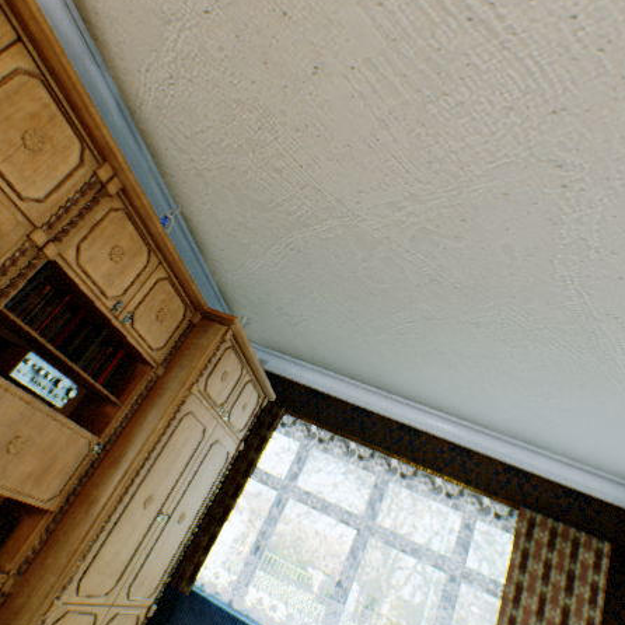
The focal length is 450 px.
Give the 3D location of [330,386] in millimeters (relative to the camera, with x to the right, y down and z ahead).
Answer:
(197, 822, 5061)

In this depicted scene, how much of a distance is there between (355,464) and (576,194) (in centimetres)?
351

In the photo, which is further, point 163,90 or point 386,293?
point 386,293

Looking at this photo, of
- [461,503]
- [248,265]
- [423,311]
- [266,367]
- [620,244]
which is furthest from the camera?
[266,367]

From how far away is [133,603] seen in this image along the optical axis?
335 cm

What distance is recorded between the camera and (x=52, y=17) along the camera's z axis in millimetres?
2425

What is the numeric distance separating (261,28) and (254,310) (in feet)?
9.52

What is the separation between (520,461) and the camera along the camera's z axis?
4370 mm

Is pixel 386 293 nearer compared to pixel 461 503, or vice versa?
pixel 386 293

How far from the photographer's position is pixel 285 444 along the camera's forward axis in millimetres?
70996

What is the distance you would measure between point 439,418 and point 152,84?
3.89 metres

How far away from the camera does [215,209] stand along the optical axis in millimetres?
3462

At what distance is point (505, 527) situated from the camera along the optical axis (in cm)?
424

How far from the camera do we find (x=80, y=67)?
265cm

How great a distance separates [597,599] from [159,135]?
16.1ft

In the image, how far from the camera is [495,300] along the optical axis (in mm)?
2900

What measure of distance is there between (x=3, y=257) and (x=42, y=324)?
50cm

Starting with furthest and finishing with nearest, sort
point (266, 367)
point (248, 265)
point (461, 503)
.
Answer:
point (266, 367), point (461, 503), point (248, 265)

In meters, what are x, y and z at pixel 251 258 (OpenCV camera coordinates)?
(-0.52, -0.46, 3.82)

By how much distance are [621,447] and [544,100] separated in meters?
3.15

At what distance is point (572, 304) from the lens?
2.63m

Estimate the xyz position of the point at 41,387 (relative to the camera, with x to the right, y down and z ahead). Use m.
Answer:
(-1.41, 0.39, 2.35)

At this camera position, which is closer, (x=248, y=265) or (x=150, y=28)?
(x=150, y=28)
